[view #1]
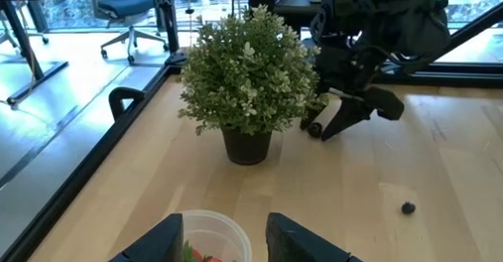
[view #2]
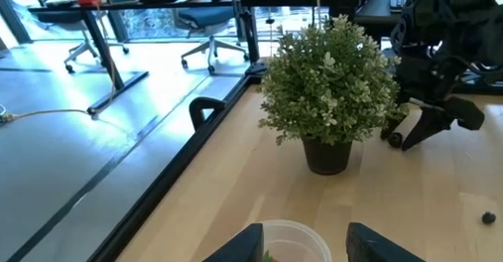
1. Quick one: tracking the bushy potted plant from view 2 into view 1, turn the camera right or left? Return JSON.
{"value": "left"}
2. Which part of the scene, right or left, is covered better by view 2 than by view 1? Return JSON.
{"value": "left"}
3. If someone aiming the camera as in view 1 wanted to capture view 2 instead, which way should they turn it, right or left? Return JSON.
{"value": "left"}
